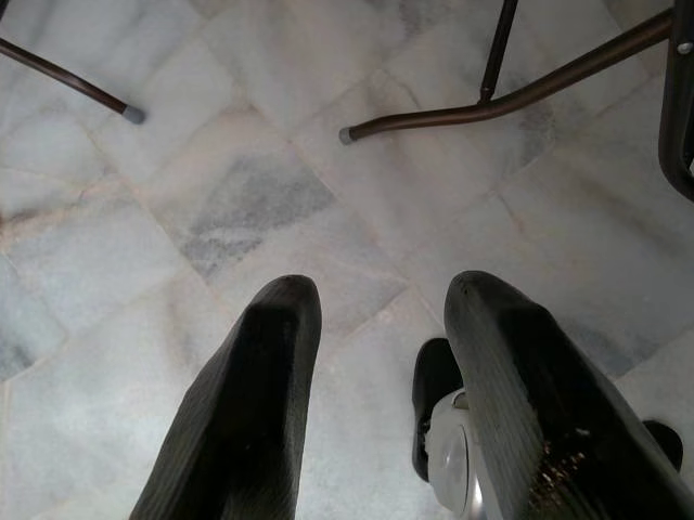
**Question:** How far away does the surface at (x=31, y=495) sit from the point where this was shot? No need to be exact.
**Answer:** 26in

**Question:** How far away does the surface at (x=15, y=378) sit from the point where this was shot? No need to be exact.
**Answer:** 27in

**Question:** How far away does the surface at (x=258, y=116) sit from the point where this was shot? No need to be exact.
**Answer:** 28in

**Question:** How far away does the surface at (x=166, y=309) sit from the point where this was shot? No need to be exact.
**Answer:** 27in

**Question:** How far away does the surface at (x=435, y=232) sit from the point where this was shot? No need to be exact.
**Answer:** 26in

